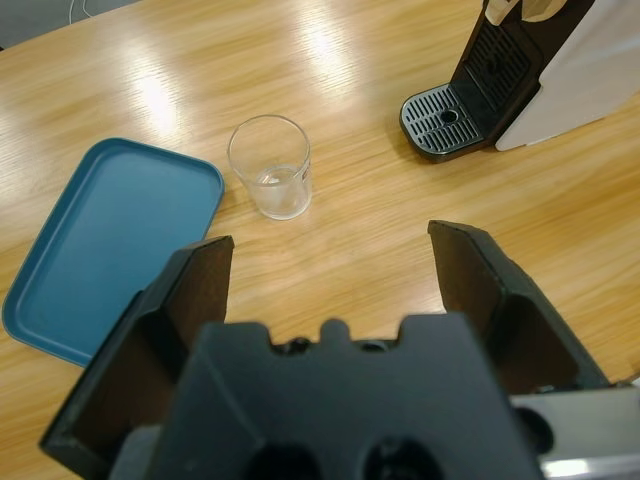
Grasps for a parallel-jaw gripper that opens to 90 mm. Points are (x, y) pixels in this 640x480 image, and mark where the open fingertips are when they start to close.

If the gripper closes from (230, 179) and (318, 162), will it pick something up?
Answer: Yes

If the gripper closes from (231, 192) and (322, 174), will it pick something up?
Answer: Yes

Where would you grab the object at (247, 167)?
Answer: [[226, 172], [316, 148]]

